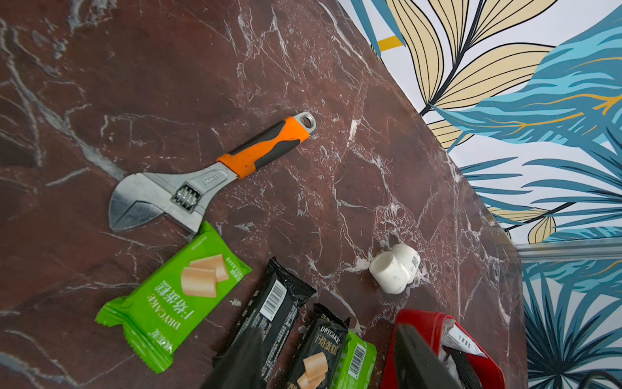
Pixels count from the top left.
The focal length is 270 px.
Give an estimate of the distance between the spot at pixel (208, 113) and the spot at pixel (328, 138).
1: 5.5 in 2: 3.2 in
1: 5.5 in
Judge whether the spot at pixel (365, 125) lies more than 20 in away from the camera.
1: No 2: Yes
1: No
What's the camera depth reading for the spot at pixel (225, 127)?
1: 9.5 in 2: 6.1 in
1: 9.5 in
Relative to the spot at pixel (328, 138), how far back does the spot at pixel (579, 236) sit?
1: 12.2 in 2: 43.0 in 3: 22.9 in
1: 12.2 in
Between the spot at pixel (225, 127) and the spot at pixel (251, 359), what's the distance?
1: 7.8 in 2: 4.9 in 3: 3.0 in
1: 7.8 in
